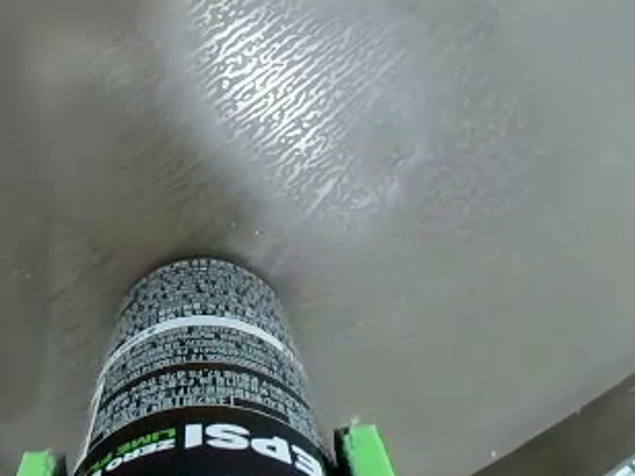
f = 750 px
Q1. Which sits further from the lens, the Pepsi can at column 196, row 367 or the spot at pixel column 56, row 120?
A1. spot at pixel column 56, row 120

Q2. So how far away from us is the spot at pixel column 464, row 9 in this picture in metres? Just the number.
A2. 0.234

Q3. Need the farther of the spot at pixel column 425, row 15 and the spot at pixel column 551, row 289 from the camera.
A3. spot at pixel column 551, row 289

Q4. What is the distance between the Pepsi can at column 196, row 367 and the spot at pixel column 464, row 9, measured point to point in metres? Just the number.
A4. 0.148

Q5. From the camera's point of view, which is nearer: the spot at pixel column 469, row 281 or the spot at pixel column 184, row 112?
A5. spot at pixel column 184, row 112

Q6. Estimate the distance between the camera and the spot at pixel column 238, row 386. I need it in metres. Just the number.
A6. 0.152

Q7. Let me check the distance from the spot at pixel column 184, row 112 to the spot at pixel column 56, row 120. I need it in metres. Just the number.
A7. 0.039

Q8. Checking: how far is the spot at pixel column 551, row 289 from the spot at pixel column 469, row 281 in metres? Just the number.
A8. 0.035

